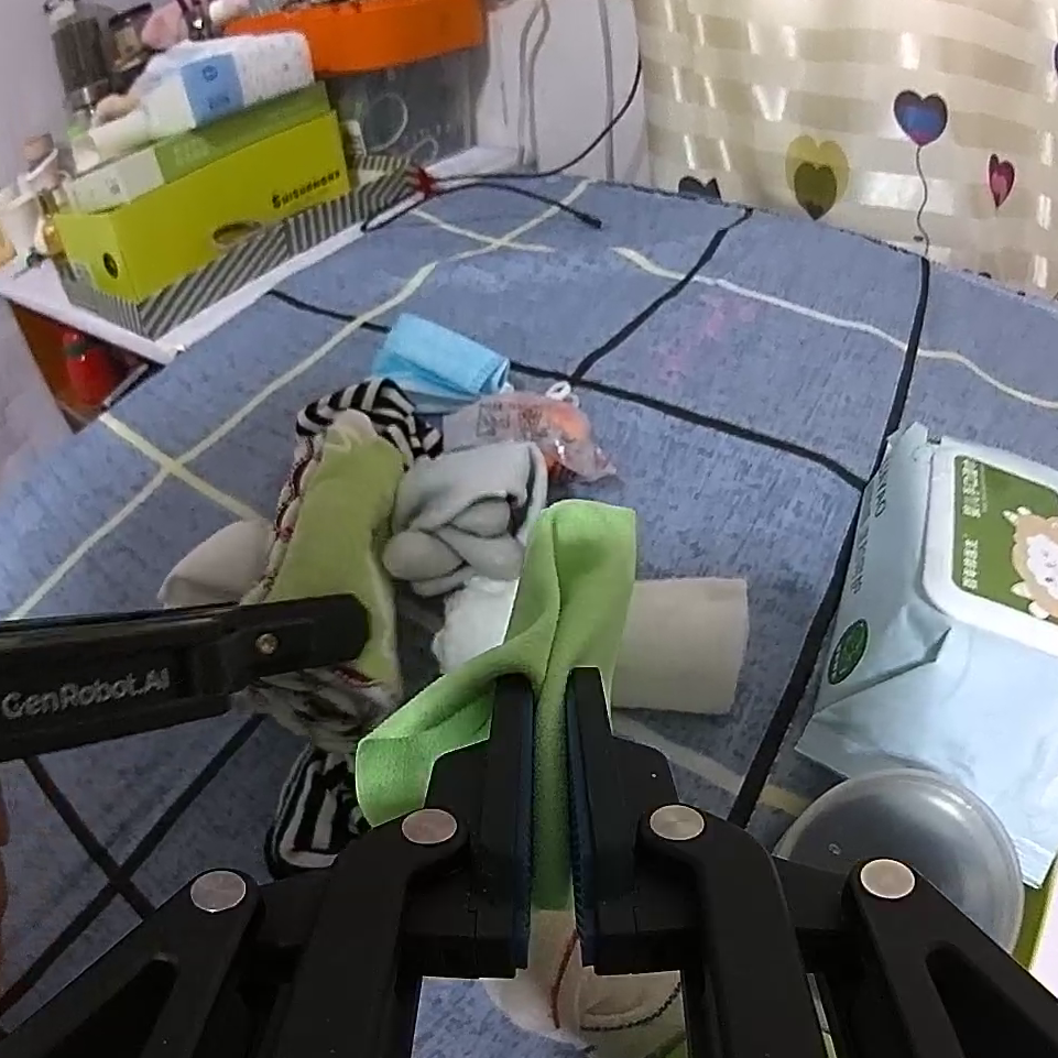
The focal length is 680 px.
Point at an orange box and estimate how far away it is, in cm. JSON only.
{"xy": [408, 26], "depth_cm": 54.2}
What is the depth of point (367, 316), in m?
0.430
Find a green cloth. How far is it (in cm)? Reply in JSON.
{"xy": [574, 593], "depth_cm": 13.4}
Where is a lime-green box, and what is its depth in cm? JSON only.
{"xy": [152, 241], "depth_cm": 47.4}
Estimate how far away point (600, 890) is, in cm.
7.2
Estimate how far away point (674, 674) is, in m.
0.212
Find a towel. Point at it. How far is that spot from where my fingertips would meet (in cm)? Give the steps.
Where the fingertips would meet: pixel (543, 701), depth ≈ 12.9 cm
Towel: pixel (464, 509), depth ≈ 22.5 cm
Forward = object depth - fingertip depth = 22.5 - 12.9 = 9.6 cm
Right of the fingertips ≈ -2.6 cm
Down from the fingertips ≈ -3.8 cm
Total distance = sqrt(forward^2 + right^2 + down^2) = sqrt(9.6^2 + (-2.6)^2 + (-3.8)^2) = 10.6 cm
